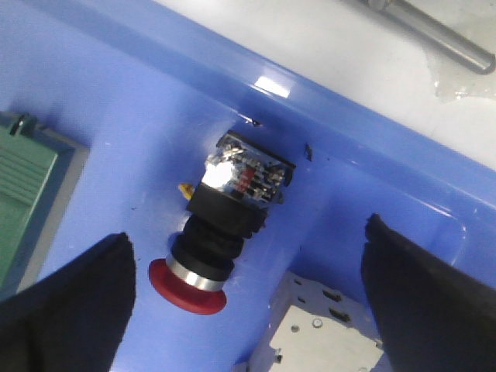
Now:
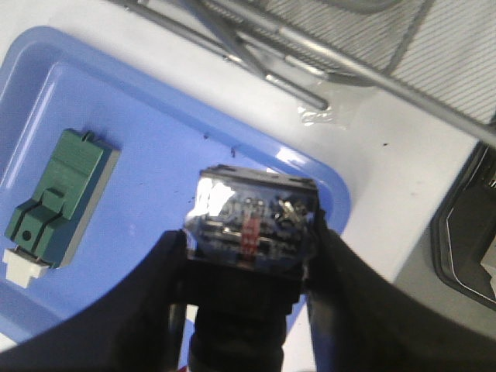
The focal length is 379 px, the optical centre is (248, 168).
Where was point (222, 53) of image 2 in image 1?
out of view
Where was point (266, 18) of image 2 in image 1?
out of view
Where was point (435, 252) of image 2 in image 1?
hidden
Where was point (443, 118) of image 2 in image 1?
out of view
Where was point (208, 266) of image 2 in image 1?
moved
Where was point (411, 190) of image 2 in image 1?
out of view
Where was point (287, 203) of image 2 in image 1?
moved
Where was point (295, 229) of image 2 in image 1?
moved
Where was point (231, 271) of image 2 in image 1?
moved
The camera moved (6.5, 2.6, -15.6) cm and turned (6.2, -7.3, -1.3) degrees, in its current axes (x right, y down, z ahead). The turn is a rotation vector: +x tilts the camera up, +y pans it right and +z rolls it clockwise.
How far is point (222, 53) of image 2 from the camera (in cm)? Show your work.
Same point in image 1: out of view, so can't triangulate
Estimated depth ~ 32.0 cm
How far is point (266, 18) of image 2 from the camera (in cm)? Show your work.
Same point in image 1: out of view, so can't triangulate
Estimated depth ~ 19.8 cm
